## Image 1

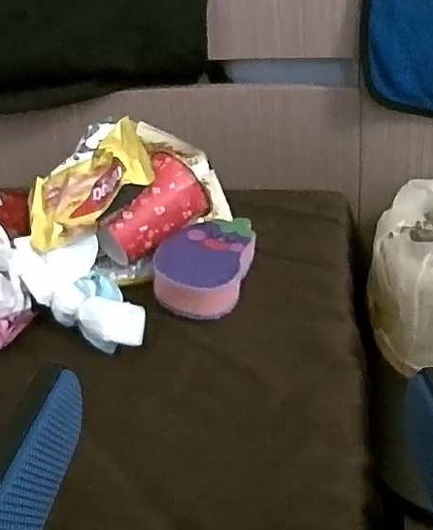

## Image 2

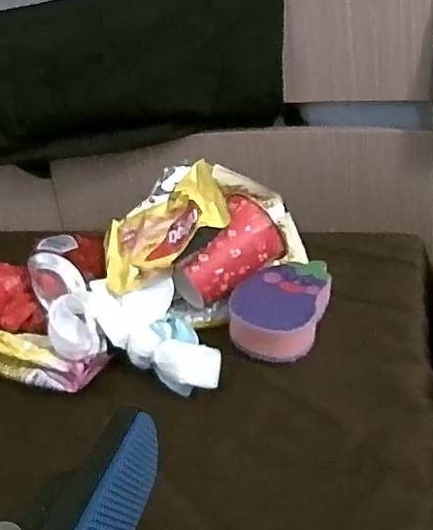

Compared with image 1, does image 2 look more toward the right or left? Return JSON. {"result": "left"}
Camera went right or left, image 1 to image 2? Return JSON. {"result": "left"}
